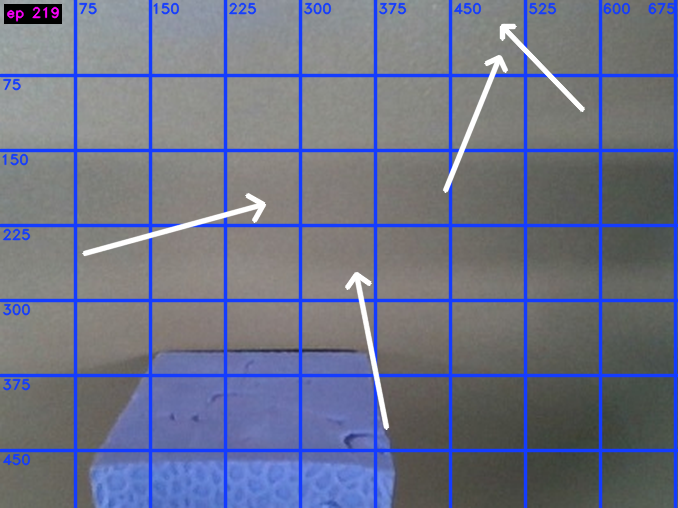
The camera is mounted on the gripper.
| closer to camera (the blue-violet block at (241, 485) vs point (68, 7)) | the blue-violet block at (241, 485) |
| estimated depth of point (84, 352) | 17 cm |
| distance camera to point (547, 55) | 16 cm |
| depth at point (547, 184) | 17 cm |
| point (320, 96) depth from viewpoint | 16 cm |
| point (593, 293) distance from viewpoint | 18 cm |
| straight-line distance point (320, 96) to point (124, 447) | 9 cm |
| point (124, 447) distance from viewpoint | 12 cm |
